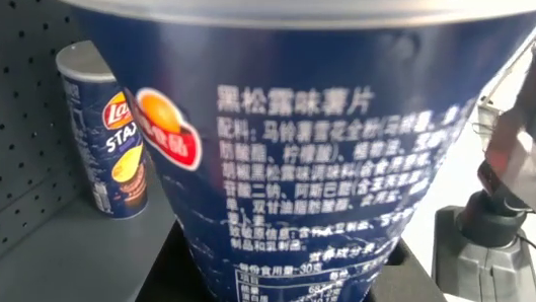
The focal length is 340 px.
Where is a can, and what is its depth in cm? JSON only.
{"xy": [107, 135], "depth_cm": 33.8}
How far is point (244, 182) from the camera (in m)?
0.04
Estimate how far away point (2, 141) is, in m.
0.33
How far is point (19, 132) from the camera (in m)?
0.34
